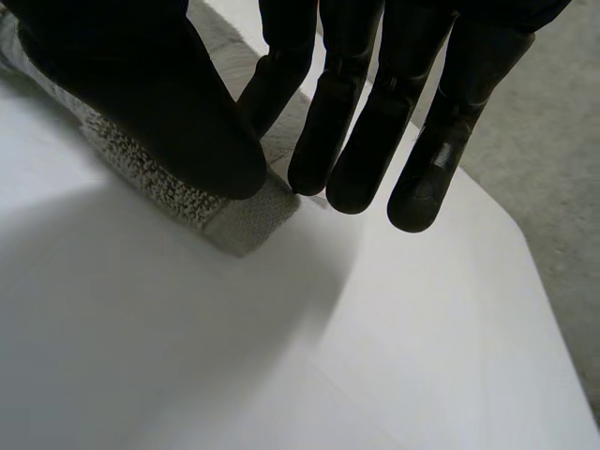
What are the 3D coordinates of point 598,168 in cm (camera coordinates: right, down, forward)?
(44.1, -7.8, 53.4)

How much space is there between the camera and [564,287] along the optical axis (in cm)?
61.9

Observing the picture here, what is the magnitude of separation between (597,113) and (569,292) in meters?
0.294

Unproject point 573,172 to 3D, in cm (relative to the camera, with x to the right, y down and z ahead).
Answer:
(41.5, -7.3, 54.8)

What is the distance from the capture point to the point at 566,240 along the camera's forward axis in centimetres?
58.9

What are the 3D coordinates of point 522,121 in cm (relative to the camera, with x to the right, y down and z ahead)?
(33.7, -15.0, 54.6)

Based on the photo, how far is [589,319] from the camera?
62.6 centimetres

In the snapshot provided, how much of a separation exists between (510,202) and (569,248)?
0.120 m

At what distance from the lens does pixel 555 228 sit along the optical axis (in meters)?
0.587

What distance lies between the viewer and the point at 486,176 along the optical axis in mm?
595

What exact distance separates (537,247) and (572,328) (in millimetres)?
170

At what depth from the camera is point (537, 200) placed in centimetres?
58.0

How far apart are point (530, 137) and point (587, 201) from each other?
0.132 m

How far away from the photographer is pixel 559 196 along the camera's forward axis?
1.862 feet

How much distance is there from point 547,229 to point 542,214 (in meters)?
0.027

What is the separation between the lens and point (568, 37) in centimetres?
48.9

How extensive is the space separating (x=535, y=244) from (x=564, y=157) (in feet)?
0.487

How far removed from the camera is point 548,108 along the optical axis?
1.731ft
